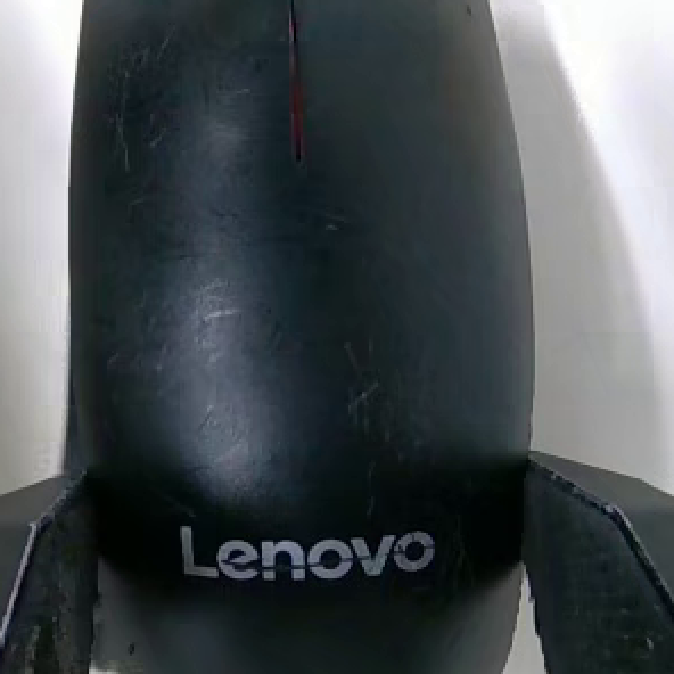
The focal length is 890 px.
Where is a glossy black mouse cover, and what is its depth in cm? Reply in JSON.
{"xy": [303, 340], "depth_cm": 8.8}
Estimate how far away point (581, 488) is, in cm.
8.3
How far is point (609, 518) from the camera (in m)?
0.075
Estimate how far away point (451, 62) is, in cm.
10.1
